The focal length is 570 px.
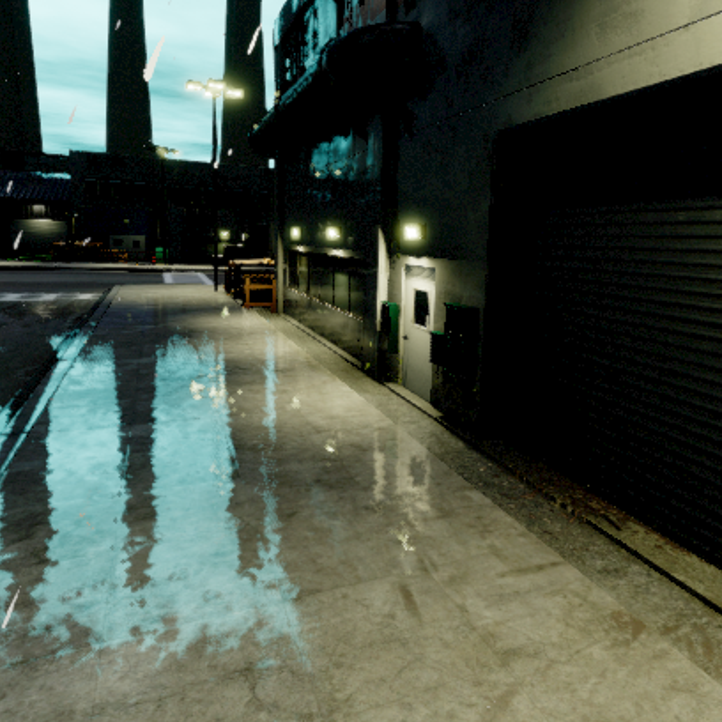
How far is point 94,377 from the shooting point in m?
11.8

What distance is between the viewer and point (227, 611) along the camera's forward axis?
184 inches

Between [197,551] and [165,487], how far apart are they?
1.54 m

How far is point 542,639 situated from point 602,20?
19.8 feet

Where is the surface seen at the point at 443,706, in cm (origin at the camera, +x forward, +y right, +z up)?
(368, 54, -213)

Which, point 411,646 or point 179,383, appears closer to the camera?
point 411,646

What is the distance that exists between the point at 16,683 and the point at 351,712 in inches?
83.7

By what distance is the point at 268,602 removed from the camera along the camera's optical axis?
187 inches

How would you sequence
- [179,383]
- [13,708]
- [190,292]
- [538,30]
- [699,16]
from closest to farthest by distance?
1. [13,708]
2. [699,16]
3. [538,30]
4. [179,383]
5. [190,292]

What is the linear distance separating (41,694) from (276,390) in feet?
23.7

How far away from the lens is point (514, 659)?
4.04m

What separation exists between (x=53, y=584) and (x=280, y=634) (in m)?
2.01

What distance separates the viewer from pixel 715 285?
4910 mm

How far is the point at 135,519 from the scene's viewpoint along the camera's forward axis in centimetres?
612

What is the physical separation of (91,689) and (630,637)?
3680 mm

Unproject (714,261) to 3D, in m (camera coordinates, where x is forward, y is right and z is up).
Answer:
(4.90, 3.32, 0.94)

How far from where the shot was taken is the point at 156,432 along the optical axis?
340 inches

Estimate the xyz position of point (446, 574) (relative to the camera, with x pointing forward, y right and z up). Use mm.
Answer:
(5053, 777, -1832)

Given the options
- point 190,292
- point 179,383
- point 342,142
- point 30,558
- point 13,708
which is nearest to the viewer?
point 13,708

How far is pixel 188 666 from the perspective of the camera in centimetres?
412

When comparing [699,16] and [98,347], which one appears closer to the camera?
[699,16]

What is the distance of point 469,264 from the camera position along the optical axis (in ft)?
28.3
